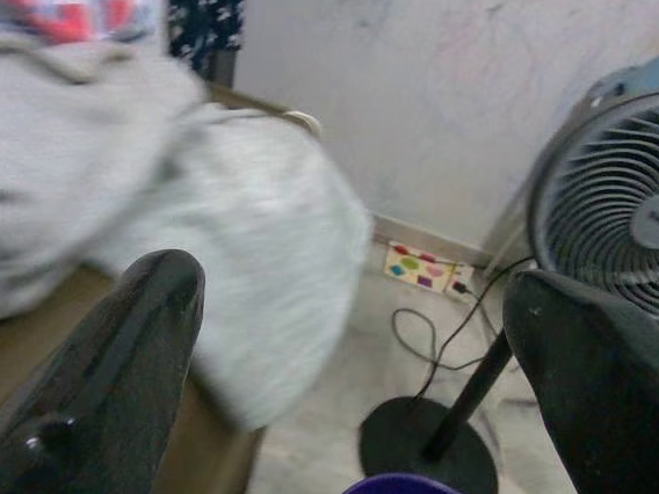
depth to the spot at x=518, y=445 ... 1050 mm.
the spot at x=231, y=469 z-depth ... 284 mm.
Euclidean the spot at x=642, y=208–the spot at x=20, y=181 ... 571 mm.
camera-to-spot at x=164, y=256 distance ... 92 mm.
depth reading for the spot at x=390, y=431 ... 967 mm.
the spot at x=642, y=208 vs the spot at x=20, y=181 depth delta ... 387 mm.
